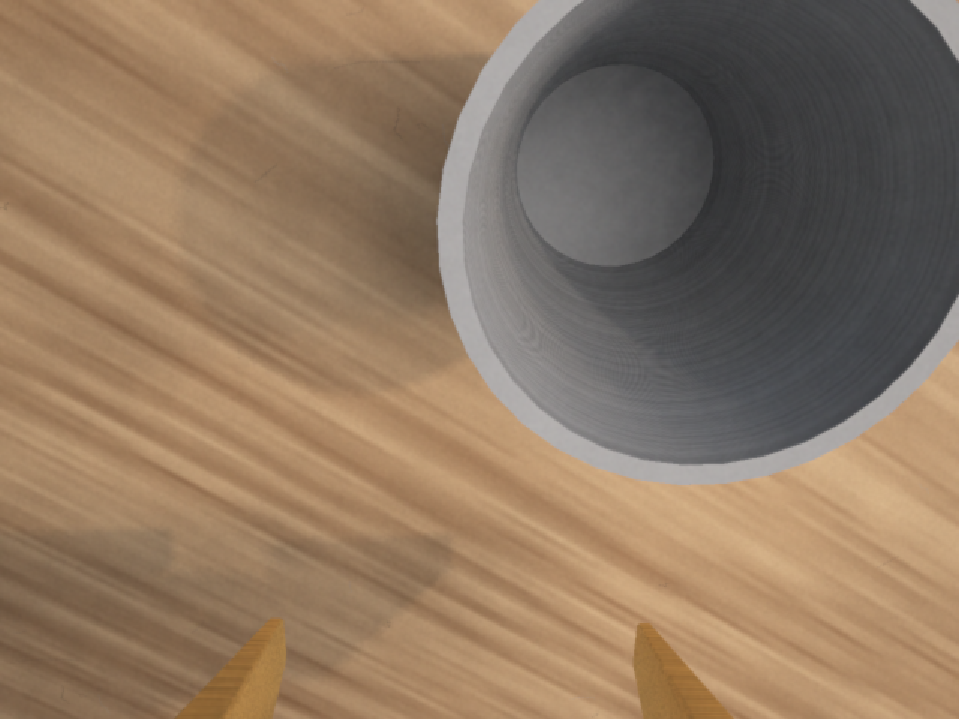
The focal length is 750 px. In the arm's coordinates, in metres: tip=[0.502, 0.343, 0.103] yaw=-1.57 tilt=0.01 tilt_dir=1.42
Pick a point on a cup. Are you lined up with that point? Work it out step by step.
Cup: pixel (708, 226)
Going straight down, the gripper lands at: (465, 494)
Gap right in the picture ≈ 0.049 m
Gap up in the picture ≈ 0.071 m
Picture right, in the arm's axes = (cos(yaw), sin(yaw)) = (cos(-1.57), sin(-1.57)) = (0.001, -1.000)
Picture up, in the arm's axes = (-sin(yaw), cos(yaw)) = (1.000, 0.001)
Move = gap right × picture right + gap up × picture up = 0.049 × (0.001, -1.000) + 0.071 × (1.000, 0.001) = (0.071, -0.049) m
New position = tip + move = (0.502, 0.343) + (0.071, -0.049) = (0.573, 0.294) m
Distance to move = √(0.071² + (-0.049)²) = 0.086 m
Lined up (within 0.02 m)? 0.086 ≥ 0.02, so no
